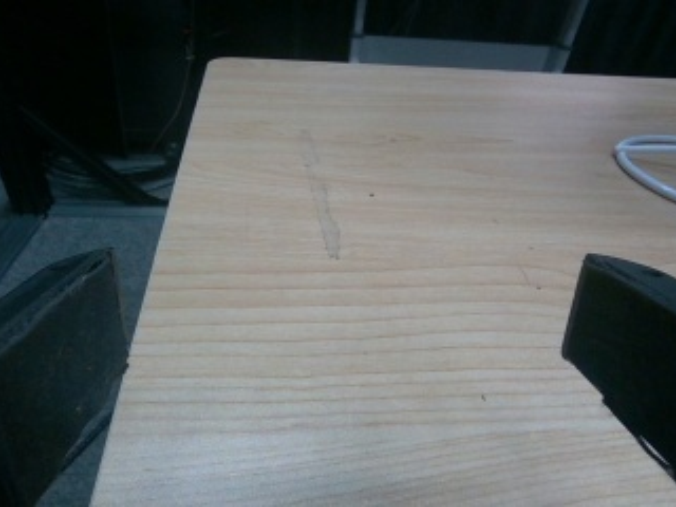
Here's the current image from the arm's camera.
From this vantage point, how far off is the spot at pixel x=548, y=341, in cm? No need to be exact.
19 cm
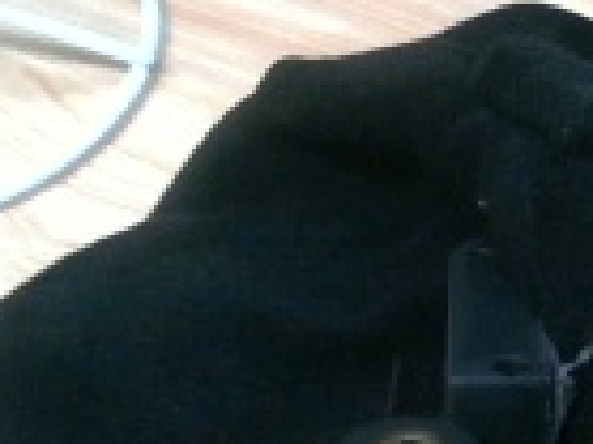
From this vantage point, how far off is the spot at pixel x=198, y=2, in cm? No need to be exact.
32 cm
